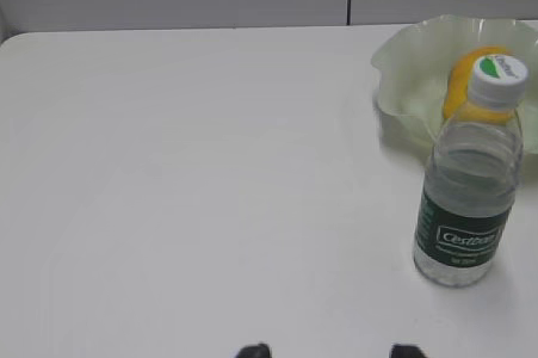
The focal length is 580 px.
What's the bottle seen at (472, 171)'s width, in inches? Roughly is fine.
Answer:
Roughly 2 in
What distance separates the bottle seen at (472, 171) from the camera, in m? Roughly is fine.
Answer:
Roughly 0.36 m
